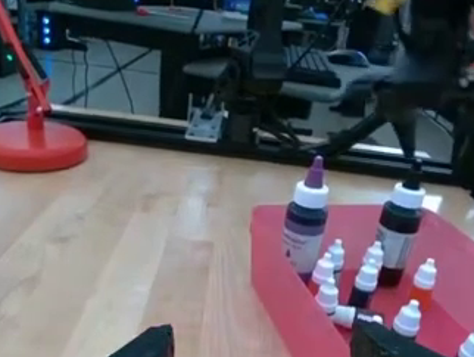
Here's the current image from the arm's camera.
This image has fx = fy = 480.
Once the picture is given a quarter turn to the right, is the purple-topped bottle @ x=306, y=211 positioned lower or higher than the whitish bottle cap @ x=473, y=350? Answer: higher
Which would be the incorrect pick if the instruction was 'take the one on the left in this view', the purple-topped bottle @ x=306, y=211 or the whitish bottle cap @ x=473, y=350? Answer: the whitish bottle cap
